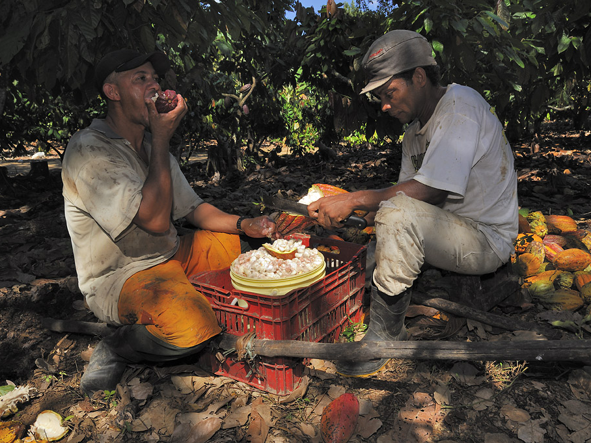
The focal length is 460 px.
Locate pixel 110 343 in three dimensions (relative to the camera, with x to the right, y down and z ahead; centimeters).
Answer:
(-93, 61, 234)

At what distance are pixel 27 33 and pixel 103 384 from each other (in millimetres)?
1949

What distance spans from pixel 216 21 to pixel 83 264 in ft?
5.83

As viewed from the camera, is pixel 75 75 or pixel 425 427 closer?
pixel 425 427

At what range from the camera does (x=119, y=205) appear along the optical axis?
2246 millimetres

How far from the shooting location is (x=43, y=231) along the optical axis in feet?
15.4

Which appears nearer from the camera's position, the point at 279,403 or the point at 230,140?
the point at 279,403

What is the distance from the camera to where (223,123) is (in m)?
8.30

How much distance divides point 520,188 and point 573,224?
5.79ft

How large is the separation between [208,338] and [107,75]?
1.52 metres

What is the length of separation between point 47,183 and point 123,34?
4975 mm

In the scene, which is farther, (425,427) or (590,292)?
(590,292)

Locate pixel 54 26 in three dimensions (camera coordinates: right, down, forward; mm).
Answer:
(-1380, -1115, 2682)

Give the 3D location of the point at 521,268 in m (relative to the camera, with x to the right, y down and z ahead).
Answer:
(1.55, 0.33, 3.10)

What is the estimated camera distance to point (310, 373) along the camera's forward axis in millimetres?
2389

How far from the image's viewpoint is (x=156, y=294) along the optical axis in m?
2.26

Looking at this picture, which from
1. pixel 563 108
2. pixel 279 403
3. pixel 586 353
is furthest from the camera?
pixel 563 108

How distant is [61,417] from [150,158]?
4.21ft

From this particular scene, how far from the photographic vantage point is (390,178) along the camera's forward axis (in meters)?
6.49

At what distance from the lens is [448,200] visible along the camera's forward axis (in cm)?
262

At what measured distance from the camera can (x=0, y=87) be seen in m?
5.64

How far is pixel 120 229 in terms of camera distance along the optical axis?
2.26 m

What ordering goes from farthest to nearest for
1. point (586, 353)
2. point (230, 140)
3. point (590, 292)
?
point (230, 140)
point (590, 292)
point (586, 353)
